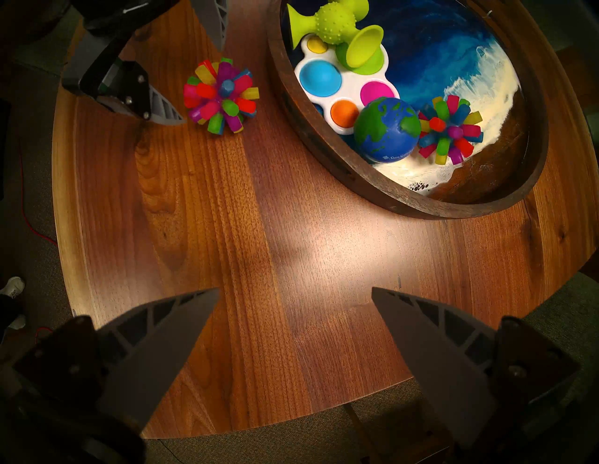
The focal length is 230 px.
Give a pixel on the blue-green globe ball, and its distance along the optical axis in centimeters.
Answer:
[385,129], 19.4 centimeters

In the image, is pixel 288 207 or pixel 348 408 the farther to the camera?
pixel 348 408

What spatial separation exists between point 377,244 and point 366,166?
9.8 centimetres

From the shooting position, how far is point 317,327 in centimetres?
25.8

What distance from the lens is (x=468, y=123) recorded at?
201 millimetres

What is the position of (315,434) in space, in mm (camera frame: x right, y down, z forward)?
(101, 1061, 1028)

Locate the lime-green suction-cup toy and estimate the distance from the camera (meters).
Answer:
[337,35], 0.213 meters

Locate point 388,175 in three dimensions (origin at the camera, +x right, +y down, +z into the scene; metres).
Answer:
(0.107, -0.063, 0.254)

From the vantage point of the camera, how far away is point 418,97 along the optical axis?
259mm

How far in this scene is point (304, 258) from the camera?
10.15 inches

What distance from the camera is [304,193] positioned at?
0.849 feet

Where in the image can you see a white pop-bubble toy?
[343, 87]

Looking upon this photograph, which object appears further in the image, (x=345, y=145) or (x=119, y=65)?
(x=345, y=145)

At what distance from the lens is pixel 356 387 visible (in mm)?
261

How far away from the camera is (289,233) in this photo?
25.7 cm

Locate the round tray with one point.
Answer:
(382, 182)

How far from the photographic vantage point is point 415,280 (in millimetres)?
269

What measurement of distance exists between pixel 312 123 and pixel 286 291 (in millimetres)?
178

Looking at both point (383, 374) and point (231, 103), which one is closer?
point (231, 103)

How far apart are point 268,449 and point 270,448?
1.5 centimetres

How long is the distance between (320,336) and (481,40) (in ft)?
1.699
